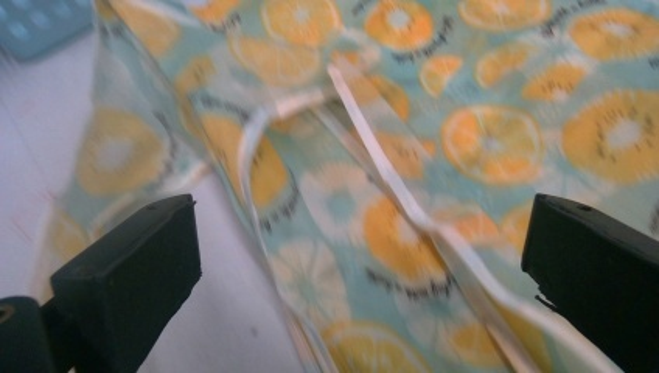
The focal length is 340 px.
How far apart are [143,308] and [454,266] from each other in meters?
0.127

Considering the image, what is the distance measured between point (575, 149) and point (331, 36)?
153mm

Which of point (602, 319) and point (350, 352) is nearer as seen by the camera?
point (602, 319)

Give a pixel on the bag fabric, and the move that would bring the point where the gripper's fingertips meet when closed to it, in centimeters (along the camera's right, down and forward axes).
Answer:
(468,140), offset (6.5, -3.1, 6.6)

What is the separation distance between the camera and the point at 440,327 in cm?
14.1

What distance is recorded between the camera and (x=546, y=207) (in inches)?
3.28

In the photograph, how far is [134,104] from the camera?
0.215 m

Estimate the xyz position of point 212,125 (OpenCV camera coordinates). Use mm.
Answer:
(-66, -35, 191)

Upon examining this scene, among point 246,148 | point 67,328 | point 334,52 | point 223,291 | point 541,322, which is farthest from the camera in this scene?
point 334,52

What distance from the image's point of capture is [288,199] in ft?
0.568

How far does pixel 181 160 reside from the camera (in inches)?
7.63

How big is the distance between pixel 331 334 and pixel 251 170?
0.090 meters

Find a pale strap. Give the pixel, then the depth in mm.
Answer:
(381, 163), 175 mm

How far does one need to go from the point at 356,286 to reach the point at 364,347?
25 millimetres

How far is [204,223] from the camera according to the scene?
176 mm

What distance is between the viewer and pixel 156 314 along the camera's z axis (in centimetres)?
7.1

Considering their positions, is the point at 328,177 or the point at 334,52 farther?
the point at 334,52

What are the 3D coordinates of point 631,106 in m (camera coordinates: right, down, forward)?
(0.148, -0.039, 0.164)

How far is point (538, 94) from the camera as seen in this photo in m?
0.180
